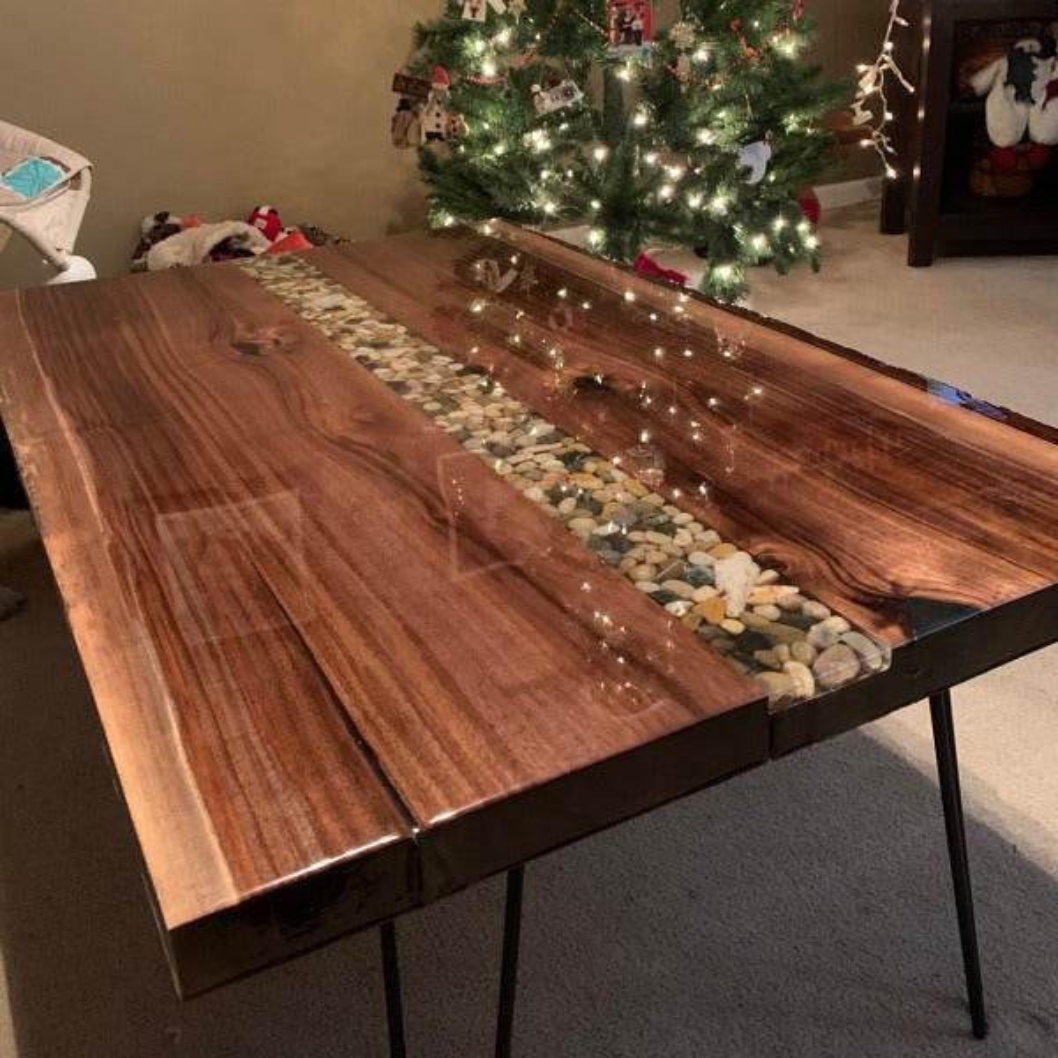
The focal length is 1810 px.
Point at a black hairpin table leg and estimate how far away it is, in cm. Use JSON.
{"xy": [958, 847], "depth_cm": 324.2}
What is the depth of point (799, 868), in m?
3.54
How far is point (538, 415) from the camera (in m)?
3.34
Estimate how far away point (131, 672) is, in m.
2.87
